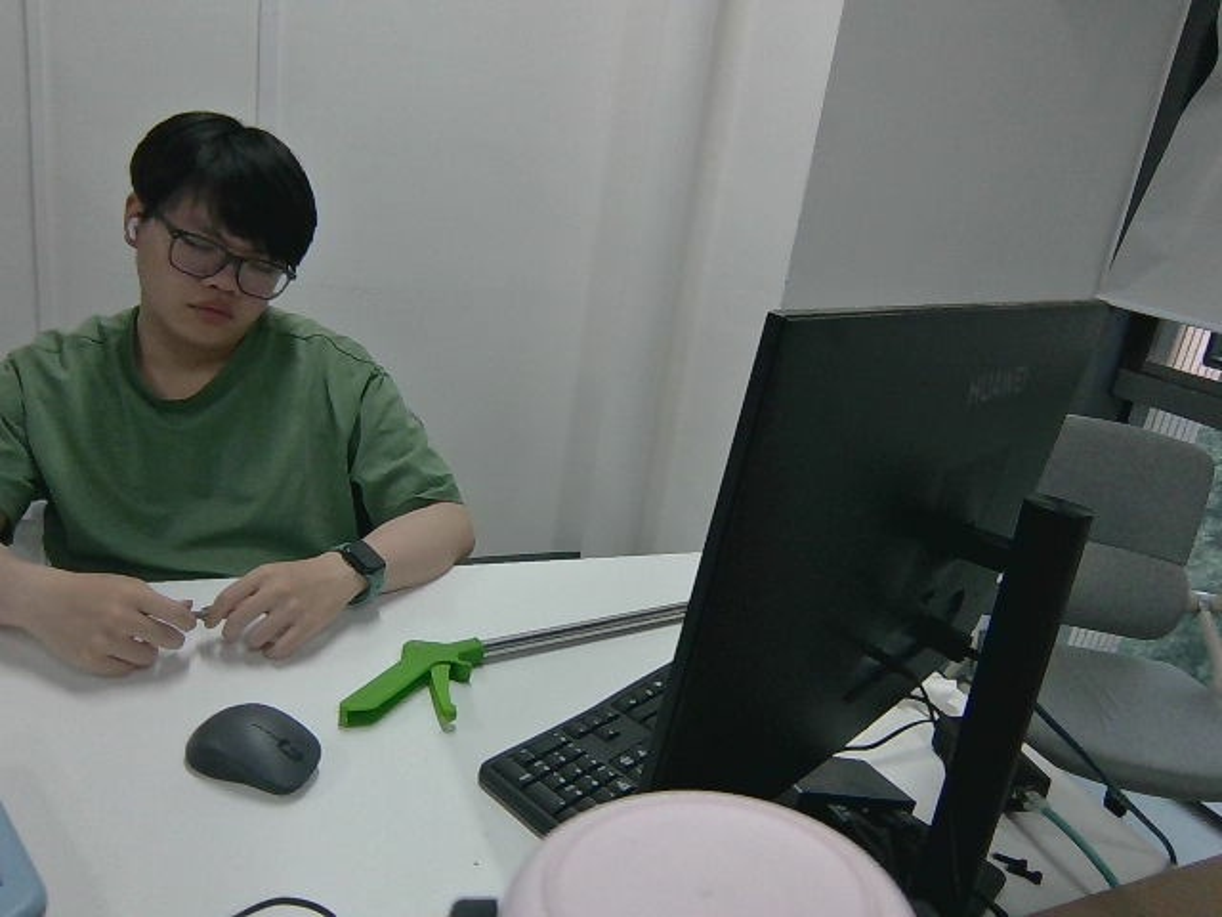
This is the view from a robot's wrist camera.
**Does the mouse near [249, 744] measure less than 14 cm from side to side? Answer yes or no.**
Yes.

